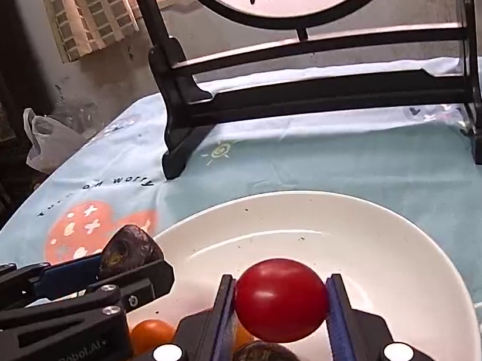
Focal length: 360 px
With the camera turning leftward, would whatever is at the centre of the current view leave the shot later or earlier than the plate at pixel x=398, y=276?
later
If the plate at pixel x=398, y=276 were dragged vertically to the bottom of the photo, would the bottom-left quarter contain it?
no
